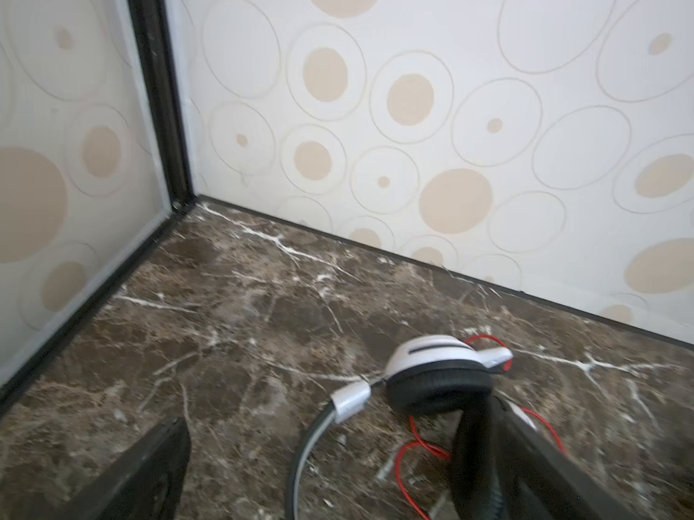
The camera sees point (299, 334) at a depth of 0.372 m.
Relative to the camera, point (345, 156) sits at a depth of 0.451 m.
Point (19, 198) sits 0.288 m from the camera.
Between point (19, 198) and point (159, 12), the distance is 0.247 m.
The depth of point (336, 202) exceeds that of point (159, 12) by 0.145 m.
By my estimate, point (557, 197) is 0.440 m from the camera.
